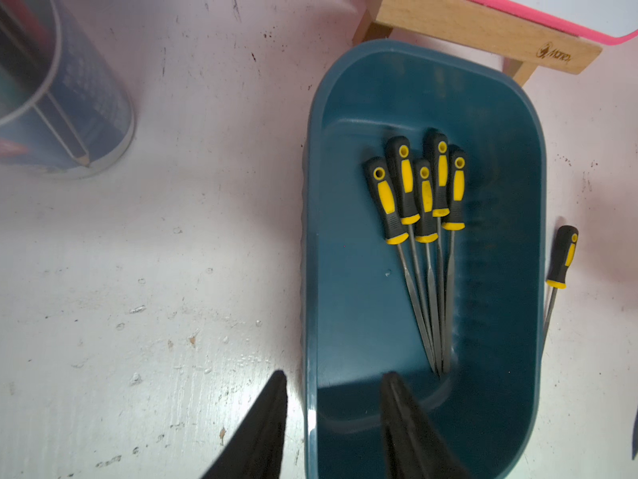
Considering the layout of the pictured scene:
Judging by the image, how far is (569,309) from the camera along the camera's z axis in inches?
11.17

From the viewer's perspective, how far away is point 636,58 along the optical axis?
0.307m

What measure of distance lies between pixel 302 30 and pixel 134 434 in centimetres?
25.9

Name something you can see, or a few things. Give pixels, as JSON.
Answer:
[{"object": "box", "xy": [309, 290]}]

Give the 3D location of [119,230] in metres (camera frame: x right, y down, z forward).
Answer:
(-0.111, -0.005, 0.156)

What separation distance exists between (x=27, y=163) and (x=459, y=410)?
0.295 metres

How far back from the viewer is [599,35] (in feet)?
0.648

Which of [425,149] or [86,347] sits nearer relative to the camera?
[86,347]

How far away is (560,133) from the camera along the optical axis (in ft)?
0.878

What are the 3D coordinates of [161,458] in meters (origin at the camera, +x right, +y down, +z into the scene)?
(-0.094, 0.124, 0.168)

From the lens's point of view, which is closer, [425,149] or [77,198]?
[77,198]

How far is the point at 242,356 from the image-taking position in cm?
17.9

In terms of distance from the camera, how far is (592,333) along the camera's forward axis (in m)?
0.298

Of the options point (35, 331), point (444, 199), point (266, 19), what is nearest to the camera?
point (35, 331)

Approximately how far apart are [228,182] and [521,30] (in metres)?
0.213

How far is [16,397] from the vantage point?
14.7cm

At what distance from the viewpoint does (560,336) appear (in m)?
0.281

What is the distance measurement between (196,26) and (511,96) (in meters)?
0.200
